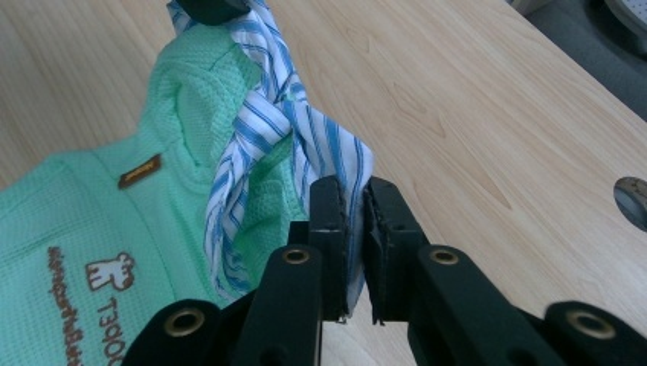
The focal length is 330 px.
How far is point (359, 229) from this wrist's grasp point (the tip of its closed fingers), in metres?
0.03

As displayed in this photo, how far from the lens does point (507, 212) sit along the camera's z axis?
9.33 inches

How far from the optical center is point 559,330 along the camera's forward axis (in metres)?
0.05

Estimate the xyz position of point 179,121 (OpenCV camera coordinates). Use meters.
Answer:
(-0.077, -0.033, 0.177)

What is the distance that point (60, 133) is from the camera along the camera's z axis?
0.701 feet

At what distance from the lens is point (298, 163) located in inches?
3.77

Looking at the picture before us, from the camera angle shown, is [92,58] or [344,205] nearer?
[344,205]

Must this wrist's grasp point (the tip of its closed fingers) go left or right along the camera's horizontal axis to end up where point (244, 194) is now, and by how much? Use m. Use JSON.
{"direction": "left", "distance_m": 0.032}

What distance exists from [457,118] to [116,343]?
272mm

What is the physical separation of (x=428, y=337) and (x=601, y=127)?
32.4 centimetres

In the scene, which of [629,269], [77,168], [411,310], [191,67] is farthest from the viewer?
[629,269]

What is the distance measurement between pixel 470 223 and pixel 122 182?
0.751 feet

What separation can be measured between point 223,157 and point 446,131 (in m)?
0.21

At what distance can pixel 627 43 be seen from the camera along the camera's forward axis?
4.049 ft

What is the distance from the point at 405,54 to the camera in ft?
0.96

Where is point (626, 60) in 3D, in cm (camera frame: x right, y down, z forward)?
(109.6, -44.2, 119.2)

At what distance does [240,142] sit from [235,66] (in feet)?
0.14

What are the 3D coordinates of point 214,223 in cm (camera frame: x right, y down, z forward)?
(-3.0, 1.1, 9.1)

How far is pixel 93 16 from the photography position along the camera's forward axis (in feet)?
0.85

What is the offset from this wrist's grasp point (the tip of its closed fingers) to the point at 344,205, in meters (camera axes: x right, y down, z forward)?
(-0.003, -0.001, -0.025)

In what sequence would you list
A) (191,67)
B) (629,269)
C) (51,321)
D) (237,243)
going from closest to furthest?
(237,243) < (191,67) < (51,321) < (629,269)

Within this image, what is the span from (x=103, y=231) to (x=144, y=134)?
66 mm

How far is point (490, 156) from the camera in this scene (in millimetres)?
257

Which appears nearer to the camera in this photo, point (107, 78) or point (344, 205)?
point (344, 205)

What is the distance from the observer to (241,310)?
63 millimetres

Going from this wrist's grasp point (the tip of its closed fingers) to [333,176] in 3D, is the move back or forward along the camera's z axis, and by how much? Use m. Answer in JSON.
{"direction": "back", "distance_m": 0.022}

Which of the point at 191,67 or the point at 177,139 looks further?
the point at 177,139
